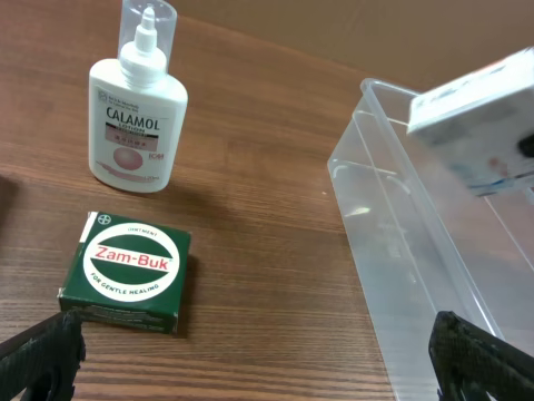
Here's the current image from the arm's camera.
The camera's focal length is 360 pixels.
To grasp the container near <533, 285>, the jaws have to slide right.
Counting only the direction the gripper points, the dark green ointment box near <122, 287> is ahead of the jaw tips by 9.1 centimeters.
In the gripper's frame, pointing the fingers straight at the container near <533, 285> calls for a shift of 21.1 centimeters to the right and 10.7 centimeters down.
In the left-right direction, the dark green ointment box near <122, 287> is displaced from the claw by 7.7 centimeters to the left.
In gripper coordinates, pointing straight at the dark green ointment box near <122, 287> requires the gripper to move down.
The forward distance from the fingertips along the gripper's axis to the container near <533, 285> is 14.8 centimeters.
